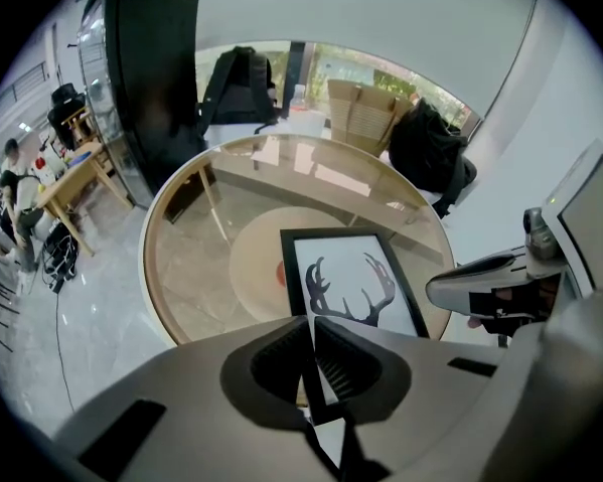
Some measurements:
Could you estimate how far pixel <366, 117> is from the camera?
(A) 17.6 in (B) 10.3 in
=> A
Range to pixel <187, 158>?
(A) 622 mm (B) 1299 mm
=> A
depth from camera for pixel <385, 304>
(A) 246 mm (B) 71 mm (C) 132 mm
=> C
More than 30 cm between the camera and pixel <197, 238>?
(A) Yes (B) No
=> A
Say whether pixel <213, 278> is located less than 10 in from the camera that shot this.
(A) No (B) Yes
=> A
